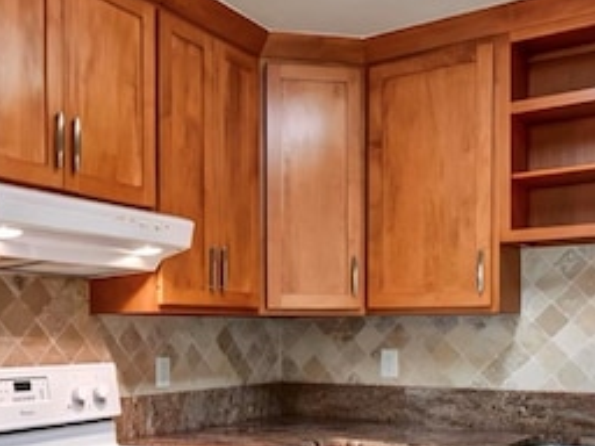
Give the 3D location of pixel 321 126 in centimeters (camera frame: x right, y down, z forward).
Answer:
(9, -36, 316)

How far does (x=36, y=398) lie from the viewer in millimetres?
2277

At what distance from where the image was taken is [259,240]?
2992 millimetres

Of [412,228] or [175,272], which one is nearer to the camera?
[175,272]

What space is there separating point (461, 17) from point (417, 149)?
488 mm

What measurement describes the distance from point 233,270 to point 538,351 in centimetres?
121

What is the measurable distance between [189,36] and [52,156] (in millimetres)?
792

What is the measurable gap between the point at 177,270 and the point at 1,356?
614mm

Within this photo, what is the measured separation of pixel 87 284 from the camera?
8.56 ft

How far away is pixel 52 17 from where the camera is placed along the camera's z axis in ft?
7.06

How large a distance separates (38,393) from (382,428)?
54.6 inches

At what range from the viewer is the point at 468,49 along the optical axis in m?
3.03

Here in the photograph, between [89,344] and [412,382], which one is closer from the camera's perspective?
[89,344]

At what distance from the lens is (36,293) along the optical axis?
7.97 ft

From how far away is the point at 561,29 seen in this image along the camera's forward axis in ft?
9.42

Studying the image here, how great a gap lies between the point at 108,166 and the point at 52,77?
298 millimetres

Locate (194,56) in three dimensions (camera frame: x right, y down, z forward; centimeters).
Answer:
(-35, -55, 273)

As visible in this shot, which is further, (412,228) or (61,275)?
(412,228)

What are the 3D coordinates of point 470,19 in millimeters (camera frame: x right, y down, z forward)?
(606, -715, 3009)

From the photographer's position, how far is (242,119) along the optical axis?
2965 mm

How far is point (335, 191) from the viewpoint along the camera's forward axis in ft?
10.3
